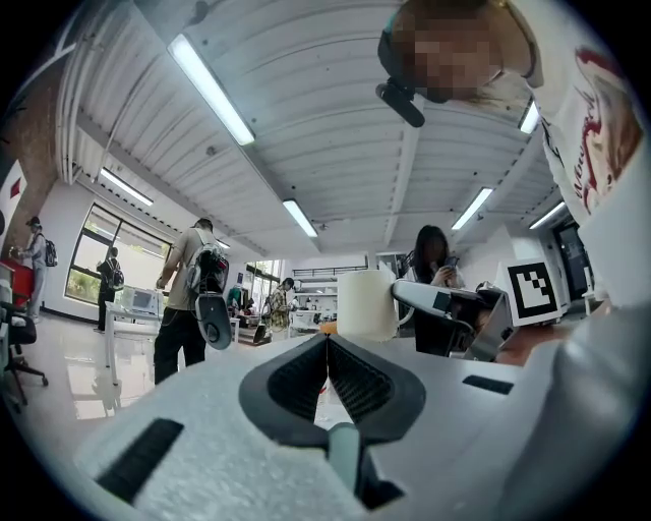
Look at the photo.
Prompt: Between the cup @ column 366, row 303 and point column 281, row 224, how far is it? Use cm.
Response: 359 cm

Prompt: The cup @ column 366, row 303 further away than point column 204, row 217?
Response: no

Prompt: Estimate depth: point column 281, row 224. Use cm.
Response: 348 cm

Prompt: Figure out whether point column 376, row 216 or point column 220, row 133 is nearer the camera.
Response: point column 220, row 133

Prompt: i need the depth for point column 237, row 249
Use cm.
Response: 462 cm

Prompt: Which sits in front relative to the camera, point column 209, row 195 or point column 225, row 147?
Response: point column 225, row 147

